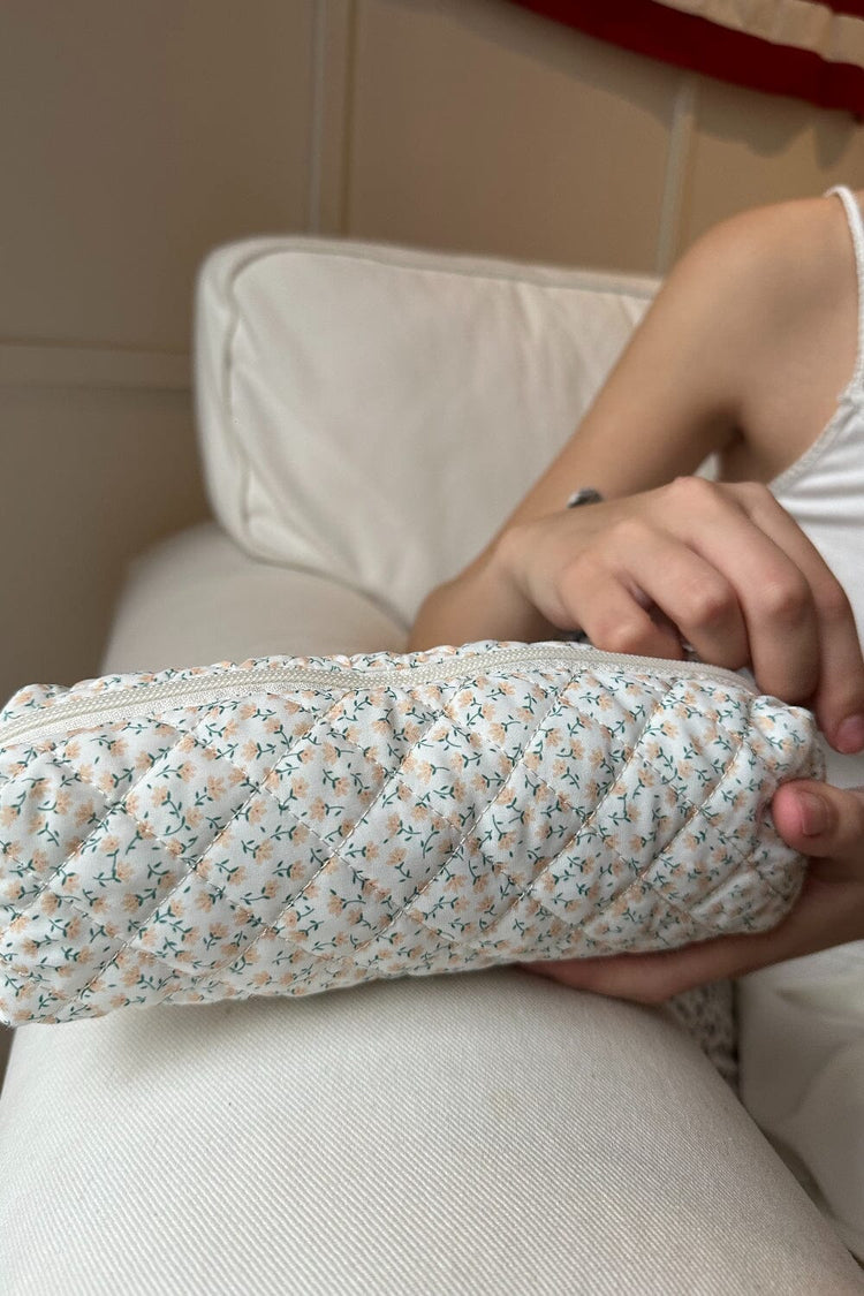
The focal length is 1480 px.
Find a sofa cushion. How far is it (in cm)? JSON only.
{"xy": [388, 401], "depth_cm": 128.6}
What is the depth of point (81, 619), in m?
1.576
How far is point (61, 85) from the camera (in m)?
1.386
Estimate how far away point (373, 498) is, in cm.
128.6
